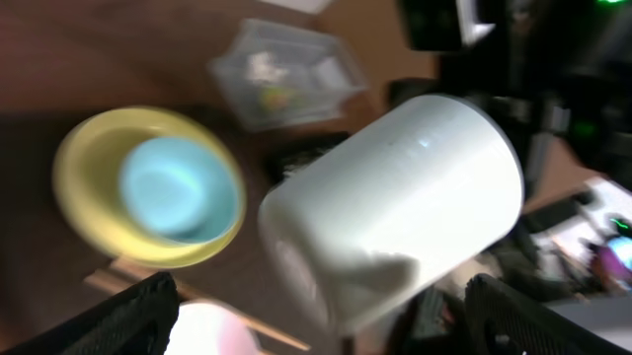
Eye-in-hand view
Would tapping the light blue bowl seen at (169, 187) from the right move it closer to the middle of the image?
1. yes
2. no
2
Suppose the left side of the image were blacked out. Would the part of the light blue bowl seen at (169, 187) be hidden?
1. yes
2. no
1
